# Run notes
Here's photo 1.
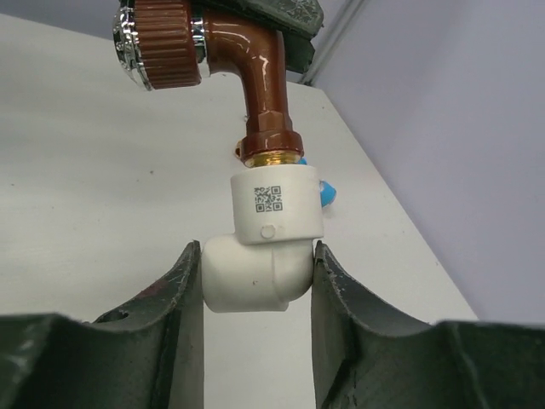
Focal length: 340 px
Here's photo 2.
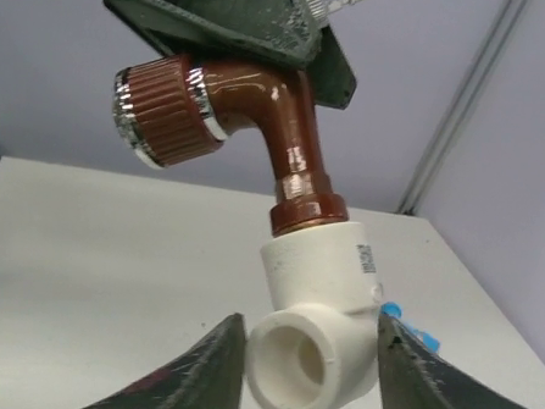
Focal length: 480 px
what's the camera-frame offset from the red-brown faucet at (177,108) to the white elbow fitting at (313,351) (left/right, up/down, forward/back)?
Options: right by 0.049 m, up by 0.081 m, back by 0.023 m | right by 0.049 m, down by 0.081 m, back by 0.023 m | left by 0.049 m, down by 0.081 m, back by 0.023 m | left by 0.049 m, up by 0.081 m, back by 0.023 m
right by 0.049 m, down by 0.081 m, back by 0.023 m
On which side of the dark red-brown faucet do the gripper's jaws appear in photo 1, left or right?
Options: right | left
right
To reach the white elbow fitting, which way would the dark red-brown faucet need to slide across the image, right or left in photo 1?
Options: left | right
right
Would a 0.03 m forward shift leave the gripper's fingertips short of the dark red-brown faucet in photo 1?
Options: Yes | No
Yes
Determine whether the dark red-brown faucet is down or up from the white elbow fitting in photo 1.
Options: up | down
up
